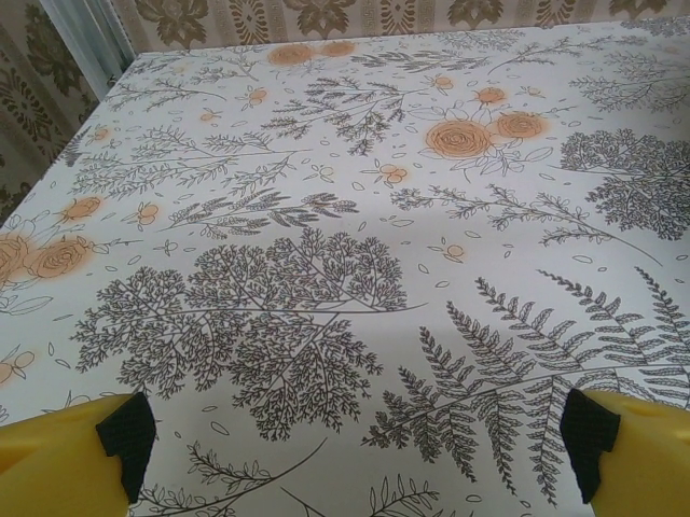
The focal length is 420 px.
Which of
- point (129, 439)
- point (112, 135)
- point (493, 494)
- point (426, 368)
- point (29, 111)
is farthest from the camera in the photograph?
point (29, 111)

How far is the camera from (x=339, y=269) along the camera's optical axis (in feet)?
0.676

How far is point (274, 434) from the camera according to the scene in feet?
0.520

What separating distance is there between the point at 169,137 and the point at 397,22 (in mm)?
241

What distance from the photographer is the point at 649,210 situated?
21.2cm

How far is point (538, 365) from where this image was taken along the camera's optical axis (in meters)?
0.166

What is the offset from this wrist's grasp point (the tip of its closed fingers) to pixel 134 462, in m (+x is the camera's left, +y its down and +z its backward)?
(0.047, 0.009, 0.006)

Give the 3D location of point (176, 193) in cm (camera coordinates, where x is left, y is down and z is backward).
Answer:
(10.5, -4.0, -25.5)

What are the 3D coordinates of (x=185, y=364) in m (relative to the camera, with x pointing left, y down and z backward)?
(0.070, 0.046, -0.181)

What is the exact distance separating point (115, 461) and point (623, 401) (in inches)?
3.96

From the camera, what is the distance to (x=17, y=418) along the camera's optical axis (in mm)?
172

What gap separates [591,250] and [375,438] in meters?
0.135

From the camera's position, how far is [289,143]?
27.6 cm

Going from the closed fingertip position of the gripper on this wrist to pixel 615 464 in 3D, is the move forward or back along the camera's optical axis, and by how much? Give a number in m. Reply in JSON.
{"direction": "back", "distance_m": 0.018}

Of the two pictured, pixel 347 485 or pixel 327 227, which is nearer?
pixel 347 485

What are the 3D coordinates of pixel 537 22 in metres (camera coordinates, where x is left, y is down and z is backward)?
(-0.174, -0.219, -0.383)

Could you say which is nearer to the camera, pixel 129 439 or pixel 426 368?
pixel 129 439

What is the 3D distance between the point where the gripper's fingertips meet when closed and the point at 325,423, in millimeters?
72

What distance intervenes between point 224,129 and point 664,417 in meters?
0.289

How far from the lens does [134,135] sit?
302mm

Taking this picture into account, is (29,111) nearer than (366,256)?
No

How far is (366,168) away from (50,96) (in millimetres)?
308

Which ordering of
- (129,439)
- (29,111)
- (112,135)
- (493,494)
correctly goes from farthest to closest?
1. (29,111)
2. (112,135)
3. (493,494)
4. (129,439)

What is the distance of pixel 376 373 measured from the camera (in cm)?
17.0

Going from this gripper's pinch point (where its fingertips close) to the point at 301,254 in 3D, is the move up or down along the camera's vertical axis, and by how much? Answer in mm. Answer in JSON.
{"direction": "up", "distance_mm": 37}

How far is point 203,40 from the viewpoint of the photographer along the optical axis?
41.4 cm

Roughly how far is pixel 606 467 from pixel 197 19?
0.465 m
